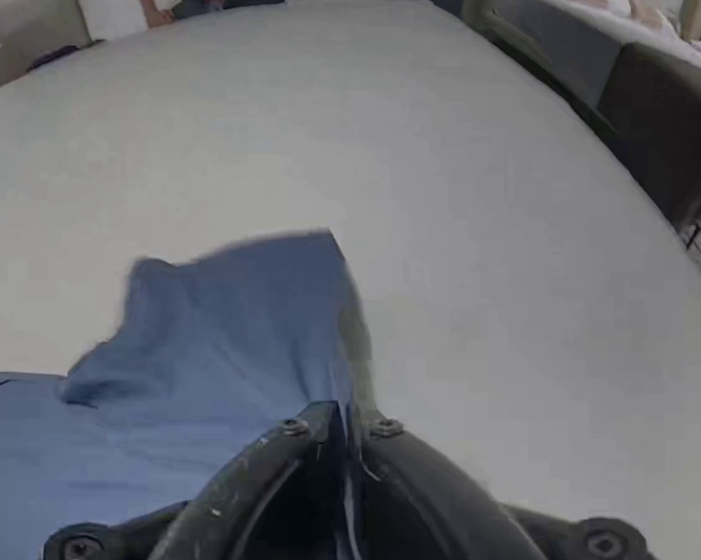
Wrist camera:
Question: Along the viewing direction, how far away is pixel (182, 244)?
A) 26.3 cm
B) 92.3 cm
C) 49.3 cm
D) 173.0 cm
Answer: A) 26.3 cm

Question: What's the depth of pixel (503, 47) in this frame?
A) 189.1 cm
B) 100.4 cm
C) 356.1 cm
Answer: A) 189.1 cm

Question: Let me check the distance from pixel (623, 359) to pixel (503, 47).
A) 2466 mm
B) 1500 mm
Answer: A) 2466 mm

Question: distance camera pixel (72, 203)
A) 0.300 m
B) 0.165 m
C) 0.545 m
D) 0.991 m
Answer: A) 0.300 m

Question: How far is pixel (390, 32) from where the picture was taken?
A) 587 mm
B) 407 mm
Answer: A) 587 mm

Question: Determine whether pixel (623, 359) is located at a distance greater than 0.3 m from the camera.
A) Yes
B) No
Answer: B) No

